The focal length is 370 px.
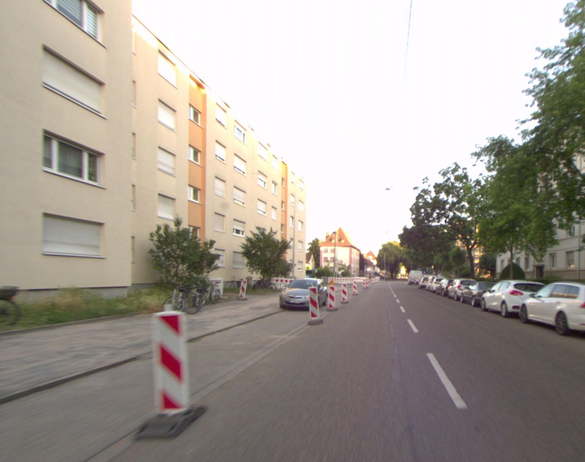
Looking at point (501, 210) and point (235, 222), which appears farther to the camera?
point (235, 222)

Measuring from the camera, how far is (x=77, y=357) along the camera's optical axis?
314 inches

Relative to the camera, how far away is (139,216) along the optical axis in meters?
22.8

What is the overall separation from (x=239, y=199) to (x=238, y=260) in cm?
531

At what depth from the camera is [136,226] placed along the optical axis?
73.8ft

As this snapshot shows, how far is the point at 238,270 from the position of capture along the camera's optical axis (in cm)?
3364

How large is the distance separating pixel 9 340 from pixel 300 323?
293 inches

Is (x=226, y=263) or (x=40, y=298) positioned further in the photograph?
(x=226, y=263)

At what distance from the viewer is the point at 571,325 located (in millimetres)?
7509

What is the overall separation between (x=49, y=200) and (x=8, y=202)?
133cm

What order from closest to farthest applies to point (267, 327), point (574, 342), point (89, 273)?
point (574, 342), point (267, 327), point (89, 273)

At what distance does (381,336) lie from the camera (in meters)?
9.87

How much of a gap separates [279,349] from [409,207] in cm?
3570

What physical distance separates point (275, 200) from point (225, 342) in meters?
33.2

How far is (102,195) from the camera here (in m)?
16.9

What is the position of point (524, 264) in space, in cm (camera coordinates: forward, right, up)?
(4079, 2907, -379)

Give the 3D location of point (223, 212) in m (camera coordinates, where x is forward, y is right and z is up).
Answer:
(31.60, -4.89, 1.33)

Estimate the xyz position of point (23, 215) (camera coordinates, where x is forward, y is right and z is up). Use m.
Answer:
(14.00, -8.02, 0.33)

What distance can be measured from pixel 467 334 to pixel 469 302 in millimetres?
10943

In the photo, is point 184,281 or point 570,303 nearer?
point 570,303

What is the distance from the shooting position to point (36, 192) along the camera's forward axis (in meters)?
14.4

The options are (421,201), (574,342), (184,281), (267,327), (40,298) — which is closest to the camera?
(574,342)

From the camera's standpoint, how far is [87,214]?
16.2 metres
